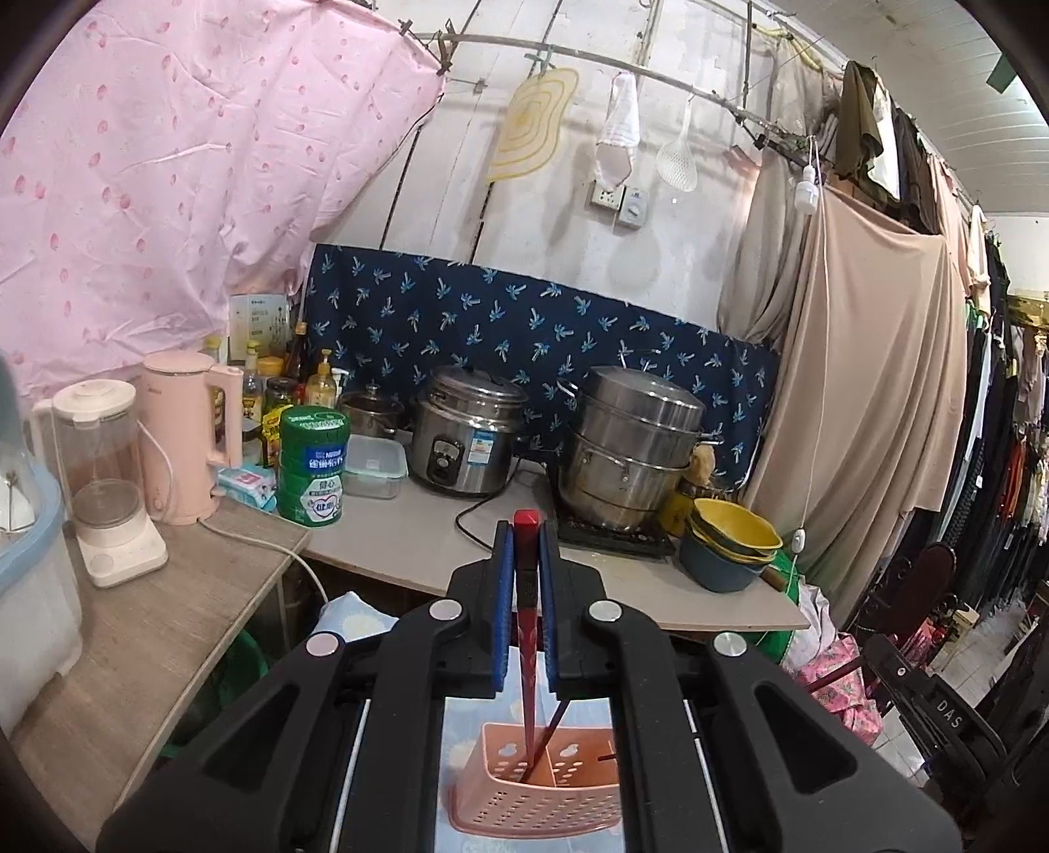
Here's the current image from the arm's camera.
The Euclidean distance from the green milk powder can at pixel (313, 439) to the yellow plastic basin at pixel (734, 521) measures 914 millimeters.
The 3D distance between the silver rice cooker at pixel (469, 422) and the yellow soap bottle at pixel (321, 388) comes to 399 millimeters.
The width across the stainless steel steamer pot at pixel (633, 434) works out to 271 millimeters.
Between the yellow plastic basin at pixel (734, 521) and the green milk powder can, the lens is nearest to the green milk powder can.
